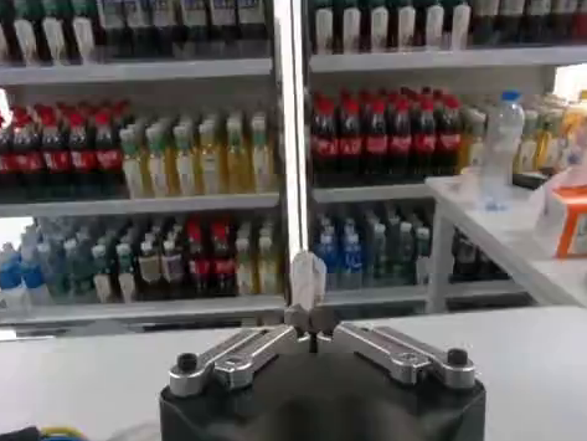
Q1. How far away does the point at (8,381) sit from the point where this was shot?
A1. Roughly 399 millimetres.

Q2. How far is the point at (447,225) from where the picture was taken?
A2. Roughly 1024 millimetres.

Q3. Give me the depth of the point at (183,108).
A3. Roughly 1431 millimetres.

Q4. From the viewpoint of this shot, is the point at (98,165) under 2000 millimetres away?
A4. Yes.

